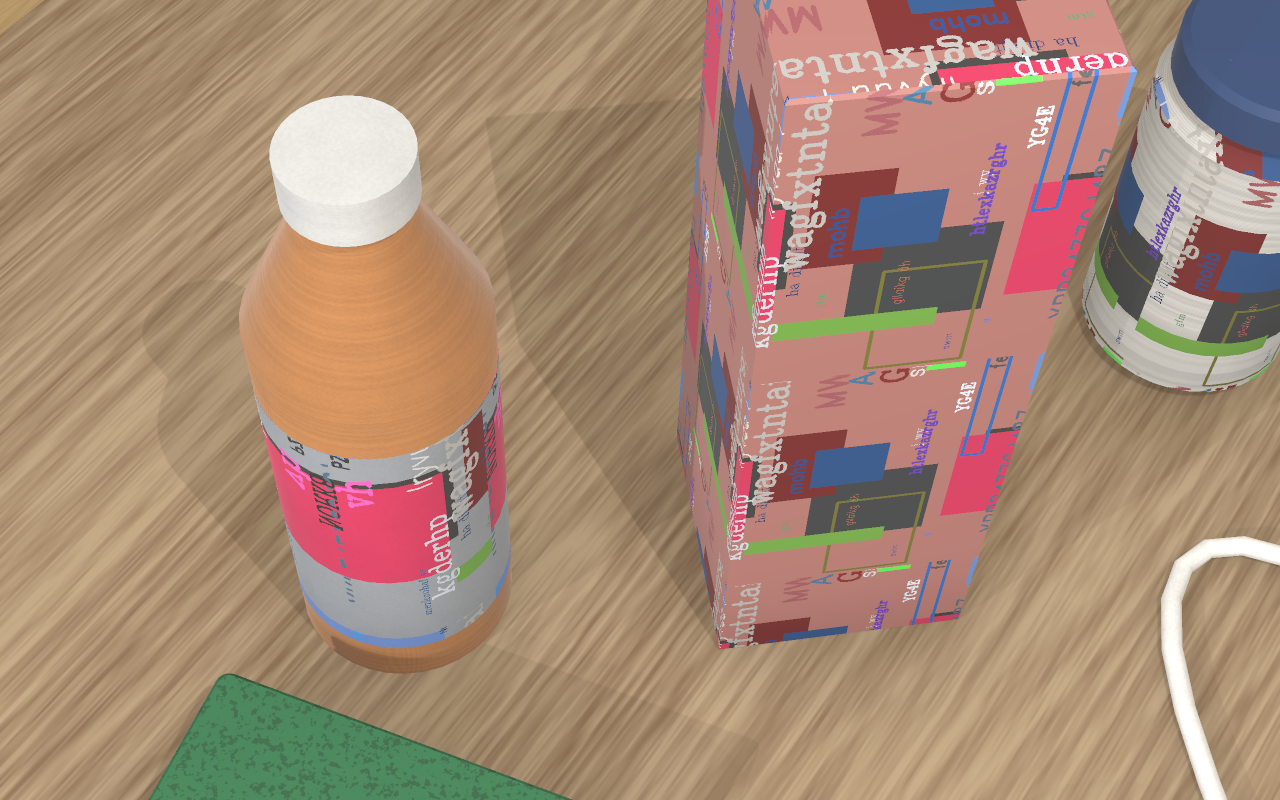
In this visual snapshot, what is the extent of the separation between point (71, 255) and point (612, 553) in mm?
198

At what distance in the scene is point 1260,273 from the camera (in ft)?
1.734

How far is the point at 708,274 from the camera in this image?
1.543 ft

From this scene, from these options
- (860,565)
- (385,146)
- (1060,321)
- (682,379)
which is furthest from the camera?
(1060,321)

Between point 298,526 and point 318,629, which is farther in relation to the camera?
point 318,629

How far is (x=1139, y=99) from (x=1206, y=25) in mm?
150

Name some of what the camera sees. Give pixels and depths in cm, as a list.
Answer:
- bottle (379, 395): 41.9 cm

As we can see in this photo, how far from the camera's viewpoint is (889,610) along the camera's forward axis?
0.524 m

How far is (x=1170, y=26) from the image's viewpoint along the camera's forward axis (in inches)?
26.42

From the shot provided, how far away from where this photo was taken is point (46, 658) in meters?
0.522

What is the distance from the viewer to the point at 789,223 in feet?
1.253

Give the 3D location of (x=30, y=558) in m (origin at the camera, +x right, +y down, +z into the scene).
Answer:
(-0.170, 0.044, 0.539)

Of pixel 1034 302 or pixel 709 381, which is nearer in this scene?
pixel 1034 302

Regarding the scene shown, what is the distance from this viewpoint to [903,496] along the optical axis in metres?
0.475

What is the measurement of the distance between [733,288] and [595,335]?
15.7 cm

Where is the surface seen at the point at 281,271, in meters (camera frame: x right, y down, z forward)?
(-0.076, -0.027, 0.413)

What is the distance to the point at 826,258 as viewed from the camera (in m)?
0.393

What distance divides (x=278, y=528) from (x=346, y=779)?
0.312ft
